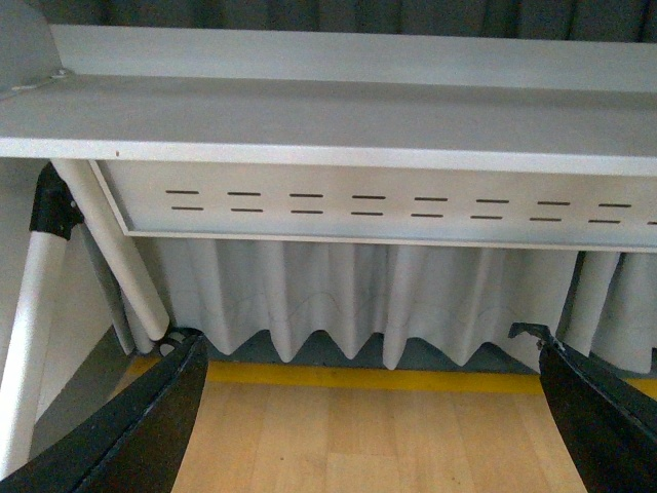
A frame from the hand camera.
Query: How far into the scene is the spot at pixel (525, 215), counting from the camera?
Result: ~603 mm.
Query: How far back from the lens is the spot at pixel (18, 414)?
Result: ~458 mm.
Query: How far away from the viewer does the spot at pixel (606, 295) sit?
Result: ~733 mm.
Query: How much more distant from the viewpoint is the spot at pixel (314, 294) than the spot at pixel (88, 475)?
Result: ~739 mm.
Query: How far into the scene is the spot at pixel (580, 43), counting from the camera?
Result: ~540 mm.
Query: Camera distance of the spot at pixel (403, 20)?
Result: ~590 mm.
